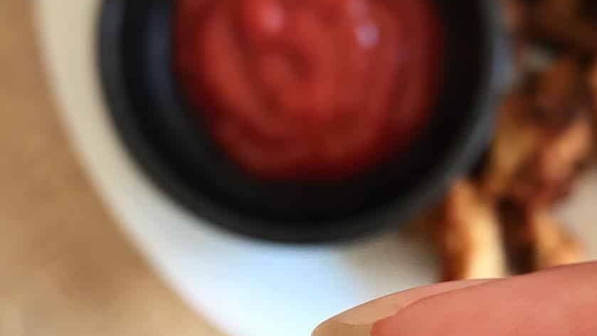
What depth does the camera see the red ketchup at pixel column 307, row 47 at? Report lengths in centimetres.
Around 35.1cm
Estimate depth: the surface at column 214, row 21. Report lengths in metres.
Around 0.352m
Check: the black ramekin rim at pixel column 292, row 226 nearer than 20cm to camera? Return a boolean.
False
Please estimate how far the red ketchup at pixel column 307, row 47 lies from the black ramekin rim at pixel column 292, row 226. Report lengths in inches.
Around 1.3in
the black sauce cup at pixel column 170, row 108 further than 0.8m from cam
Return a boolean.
False
